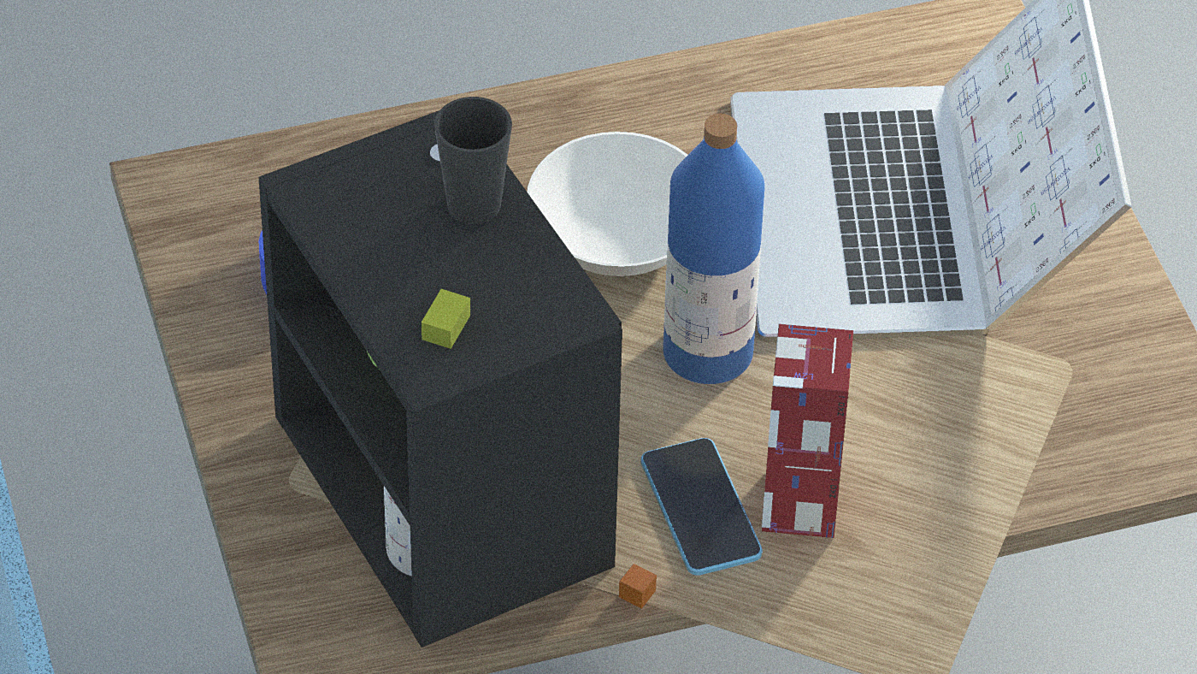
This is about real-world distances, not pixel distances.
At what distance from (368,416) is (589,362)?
24.1 cm

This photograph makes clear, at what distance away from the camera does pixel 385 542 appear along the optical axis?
3.589 metres

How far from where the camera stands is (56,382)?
4.584m

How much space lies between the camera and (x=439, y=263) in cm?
339.5

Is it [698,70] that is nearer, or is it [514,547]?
[514,547]

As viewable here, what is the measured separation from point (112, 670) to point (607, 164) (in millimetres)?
873

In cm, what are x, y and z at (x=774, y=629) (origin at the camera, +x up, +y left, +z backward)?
(-26.8, -16.1, -355.0)

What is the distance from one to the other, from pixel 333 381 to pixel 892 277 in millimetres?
623

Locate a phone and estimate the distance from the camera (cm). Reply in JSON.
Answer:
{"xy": [701, 506], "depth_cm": 363.4}

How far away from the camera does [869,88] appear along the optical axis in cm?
400.0

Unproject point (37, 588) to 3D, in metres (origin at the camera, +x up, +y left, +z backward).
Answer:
(-0.283, 0.634, -4.381)

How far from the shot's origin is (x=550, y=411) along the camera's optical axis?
3377 mm

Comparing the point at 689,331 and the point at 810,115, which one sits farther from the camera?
the point at 810,115

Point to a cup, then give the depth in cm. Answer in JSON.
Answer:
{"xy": [473, 156], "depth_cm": 334.9}

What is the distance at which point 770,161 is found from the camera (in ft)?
12.889

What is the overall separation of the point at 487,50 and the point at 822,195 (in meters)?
1.153

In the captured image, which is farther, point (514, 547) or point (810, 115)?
point (810, 115)

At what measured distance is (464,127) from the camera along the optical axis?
11.175 feet

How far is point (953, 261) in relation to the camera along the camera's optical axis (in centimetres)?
384.0
